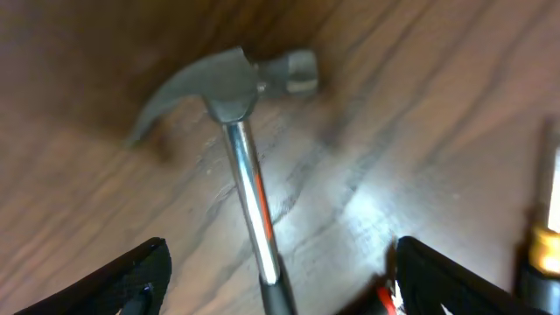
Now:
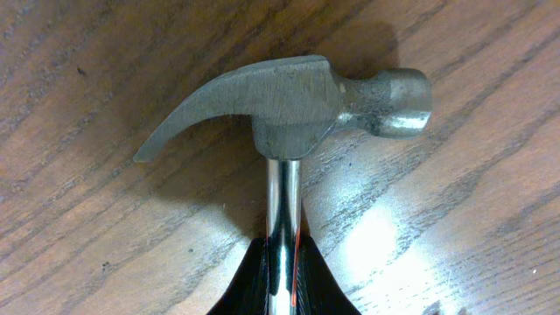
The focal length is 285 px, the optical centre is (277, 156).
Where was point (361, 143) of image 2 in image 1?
[302, 111]
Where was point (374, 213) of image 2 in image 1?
[323, 164]
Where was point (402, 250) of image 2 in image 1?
[352, 191]
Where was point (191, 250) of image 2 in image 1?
[191, 211]
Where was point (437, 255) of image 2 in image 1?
[380, 192]
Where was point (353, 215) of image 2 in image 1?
[308, 167]
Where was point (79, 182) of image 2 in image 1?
[101, 170]
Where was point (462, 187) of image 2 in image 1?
[385, 135]
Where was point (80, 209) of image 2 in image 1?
[104, 189]
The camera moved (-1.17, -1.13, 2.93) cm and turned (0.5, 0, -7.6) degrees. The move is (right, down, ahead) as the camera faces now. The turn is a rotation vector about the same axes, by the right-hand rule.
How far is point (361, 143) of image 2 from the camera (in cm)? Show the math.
Same point in image 1: (302, 111)
Lens distortion: small
With the camera's turn undone = (302, 111) rotated by (-0.5, 0, 7.6) degrees = (308, 117)
Shift in x = 308 - 361 = -53 px
Pixels from centre = 308 - 277 = 31 px
Depth = (focal length · move right - pixels from centre · move ahead) / shift = (285 · (-1.17) - 31 · 2.93) / (-53) = (-333.45 - 90.83) / (-53) = -424.28 / (-53) = 8.0 cm
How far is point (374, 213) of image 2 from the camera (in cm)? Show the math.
Same point in image 1: (323, 164)
Lens distortion: small
With the camera's turn undone = (323, 164) rotated by (-0.5, 0, 7.6) degrees = (321, 172)
Shift in x = 321 - 374 = -53 px
Pixels from centre = 321 - 277 = 44 px
Depth = (focal length · move right - pixels from centre · move ahead) / shift = (285 · (-1.17) - 44 · 2.93) / (-53) = (-333.45 - 128.92) / (-53) = -462.37 / (-53) = 8.7 cm
